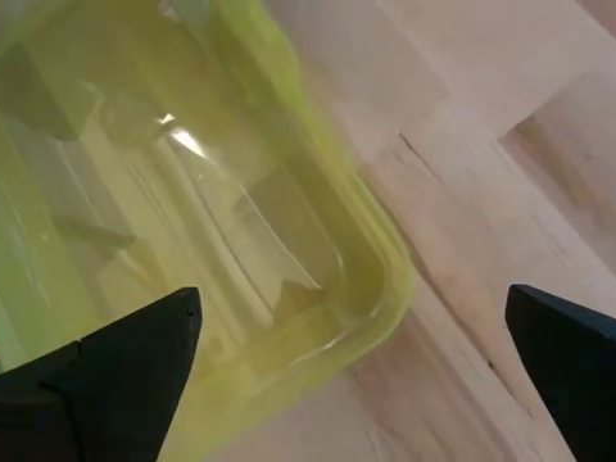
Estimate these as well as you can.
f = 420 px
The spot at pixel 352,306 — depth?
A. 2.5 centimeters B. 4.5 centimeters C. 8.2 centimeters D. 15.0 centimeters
D
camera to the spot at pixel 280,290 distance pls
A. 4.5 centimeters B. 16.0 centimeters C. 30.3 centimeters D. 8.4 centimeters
B
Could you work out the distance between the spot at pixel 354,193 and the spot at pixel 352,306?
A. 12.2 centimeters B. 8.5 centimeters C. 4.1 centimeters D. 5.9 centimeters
C
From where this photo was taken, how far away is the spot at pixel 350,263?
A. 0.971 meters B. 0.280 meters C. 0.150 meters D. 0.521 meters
C
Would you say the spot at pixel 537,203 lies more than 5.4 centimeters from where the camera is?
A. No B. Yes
B
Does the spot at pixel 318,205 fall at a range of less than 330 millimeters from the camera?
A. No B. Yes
B
